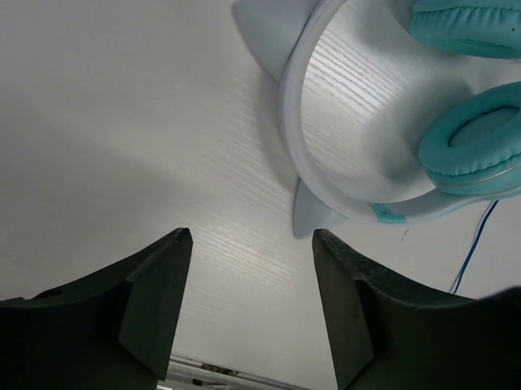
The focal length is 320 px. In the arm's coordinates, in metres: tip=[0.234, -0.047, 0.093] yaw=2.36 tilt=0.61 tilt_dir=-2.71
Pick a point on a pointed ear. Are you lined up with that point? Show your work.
Pointed ear: at (270, 24)
Going straight down, the gripper lands at: (226, 185)
Error right in the picture ≈ 0.033 m
Error up in the picture ≈ 0.105 m
Picture right, in the arm's axes = (cos(yaw), sin(yaw)) = (cos(2.36), sin(2.36)) = (-0.710, 0.704)
Picture up, in the arm's axes = (-sin(yaw), cos(yaw)) = (-0.704, -0.710)
Move = error right * picture right + error up * picture up = 0.033 * (-0.710, 0.704) + 0.105 * (-0.704, -0.710) = (-0.097, -0.051) m
New position = tip + move = (0.234, -0.047) + (-0.097, -0.051) = (0.137, -0.098) m
Distance to move = sqrt((-0.097)^2 + (-0.051)^2) = 0.110 m
Lined up (within 0.02 m)? 0.110 >= 0.02, so no
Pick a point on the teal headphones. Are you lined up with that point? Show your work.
Teal headphones: at (469, 153)
Going straight down, the gripper lands at: (226, 185)
Error right in the picture ≈ 0.150 m
Error up in the picture ≈ 0.025 m
Picture right, in the arm's axes = (cos(yaw), sin(yaw)) = (cos(2.36), sin(2.36)) = (-0.710, 0.704)
Picture up, in the arm's axes = (-sin(yaw), cos(yaw)) = (-0.704, -0.710)
Move = error right * picture right + error up * picture up = 0.150 * (-0.710, 0.704) + 0.025 * (-0.704, -0.710) = (-0.124, 0.088) m
New position = tip + move = (0.234, -0.047) + (-0.124, 0.088) = (0.110, 0.041) m
Distance to move = sqrt((-0.124)^2 + 0.088^2) = 0.152 m
Lined up (within 0.02 m)? 0.152 >= 0.02, so no
